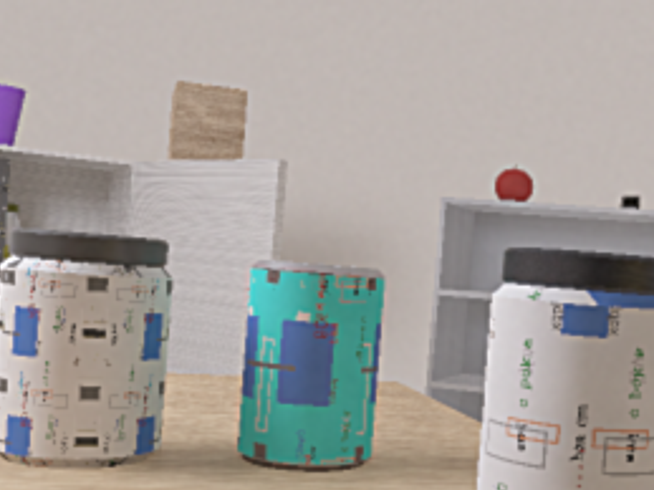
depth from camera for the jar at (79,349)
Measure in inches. 20.7
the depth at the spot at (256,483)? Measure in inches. 20.3
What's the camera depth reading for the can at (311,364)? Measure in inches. 21.5
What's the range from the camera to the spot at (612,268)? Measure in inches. 14.6
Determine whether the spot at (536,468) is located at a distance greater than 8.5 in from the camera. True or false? True
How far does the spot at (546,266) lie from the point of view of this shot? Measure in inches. 15.0
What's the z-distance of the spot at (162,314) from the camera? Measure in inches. 21.9
